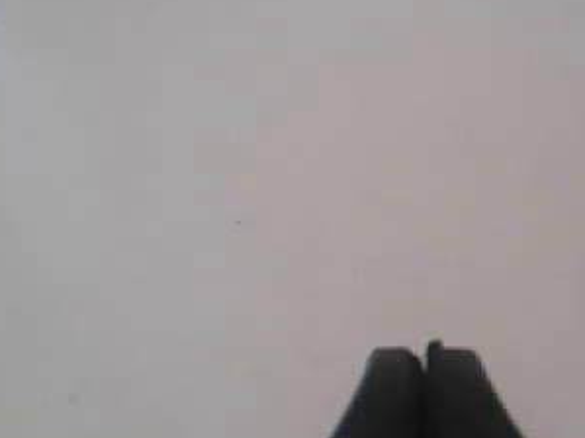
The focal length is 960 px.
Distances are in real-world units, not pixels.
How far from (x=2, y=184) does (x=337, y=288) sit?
0.480 ft

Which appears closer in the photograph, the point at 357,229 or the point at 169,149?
the point at 357,229

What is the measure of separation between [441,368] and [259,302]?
0.663 ft

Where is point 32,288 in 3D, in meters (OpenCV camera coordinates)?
(-0.086, 0.023, 0.338)

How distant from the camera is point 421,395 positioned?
0.333ft

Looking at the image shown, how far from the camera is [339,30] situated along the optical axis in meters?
0.402

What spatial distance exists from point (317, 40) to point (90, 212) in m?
0.117

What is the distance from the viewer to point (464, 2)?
0.397 metres

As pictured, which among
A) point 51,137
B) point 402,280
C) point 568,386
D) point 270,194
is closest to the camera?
point 568,386

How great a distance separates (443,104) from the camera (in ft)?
1.165

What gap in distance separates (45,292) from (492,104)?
0.168 metres

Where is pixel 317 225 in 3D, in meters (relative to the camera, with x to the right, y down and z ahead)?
(0.009, 0.002, 0.327)

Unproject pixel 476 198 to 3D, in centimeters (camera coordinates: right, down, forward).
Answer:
(6.1, -0.7, 31.8)

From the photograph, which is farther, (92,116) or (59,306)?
(92,116)

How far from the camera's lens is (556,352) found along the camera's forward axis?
0.271 meters

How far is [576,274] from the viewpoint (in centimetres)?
28.8

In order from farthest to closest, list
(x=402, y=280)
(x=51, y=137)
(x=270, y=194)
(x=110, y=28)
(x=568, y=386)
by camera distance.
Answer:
(x=110, y=28), (x=51, y=137), (x=270, y=194), (x=402, y=280), (x=568, y=386)

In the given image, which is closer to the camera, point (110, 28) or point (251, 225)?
point (251, 225)

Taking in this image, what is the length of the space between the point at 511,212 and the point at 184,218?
114 millimetres

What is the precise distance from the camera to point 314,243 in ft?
1.056

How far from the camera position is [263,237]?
0.329m

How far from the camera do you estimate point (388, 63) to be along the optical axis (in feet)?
1.243
